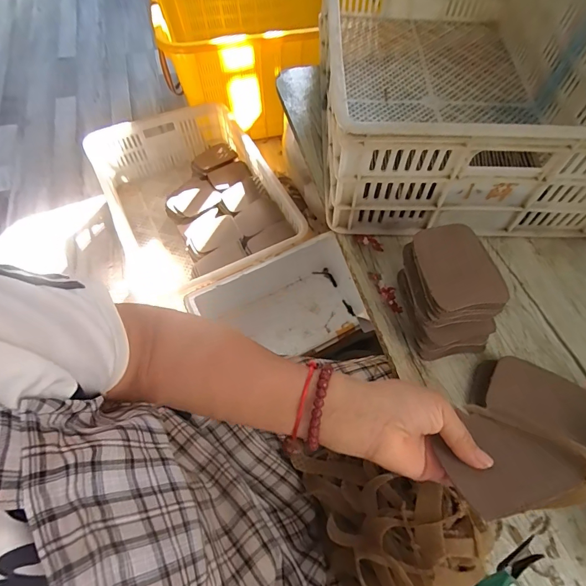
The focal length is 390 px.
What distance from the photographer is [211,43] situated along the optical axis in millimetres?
1142

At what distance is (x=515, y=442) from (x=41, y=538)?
0.328 m

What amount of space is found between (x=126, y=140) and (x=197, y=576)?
138.0cm

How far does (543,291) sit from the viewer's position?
0.515 m

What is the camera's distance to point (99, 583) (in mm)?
171

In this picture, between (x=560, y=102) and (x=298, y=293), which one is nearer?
(x=560, y=102)

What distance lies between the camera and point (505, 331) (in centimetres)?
48.2

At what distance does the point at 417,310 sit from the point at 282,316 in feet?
2.127

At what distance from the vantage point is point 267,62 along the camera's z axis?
123.7cm

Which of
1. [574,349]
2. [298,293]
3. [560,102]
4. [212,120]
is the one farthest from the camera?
[212,120]

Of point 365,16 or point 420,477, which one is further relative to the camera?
point 365,16

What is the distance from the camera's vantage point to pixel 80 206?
4.760 ft

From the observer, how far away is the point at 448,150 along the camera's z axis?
0.423 m

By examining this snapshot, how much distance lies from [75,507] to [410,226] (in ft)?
1.593

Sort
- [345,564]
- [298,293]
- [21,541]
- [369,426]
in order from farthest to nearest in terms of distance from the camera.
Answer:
[298,293] → [345,564] → [369,426] → [21,541]

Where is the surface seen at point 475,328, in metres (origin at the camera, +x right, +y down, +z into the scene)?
(0.206, 0.039, 0.423)

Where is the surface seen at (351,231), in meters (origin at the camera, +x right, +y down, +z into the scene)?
(0.086, -0.091, 0.551)

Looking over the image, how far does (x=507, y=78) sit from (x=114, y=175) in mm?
1197

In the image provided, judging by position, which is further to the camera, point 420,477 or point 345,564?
point 345,564

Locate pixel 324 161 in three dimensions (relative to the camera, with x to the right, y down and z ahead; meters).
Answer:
(0.052, -0.211, 0.605)

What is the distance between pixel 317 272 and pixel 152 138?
782mm

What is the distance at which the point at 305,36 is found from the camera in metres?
1.173

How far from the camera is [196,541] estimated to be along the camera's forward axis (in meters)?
0.245
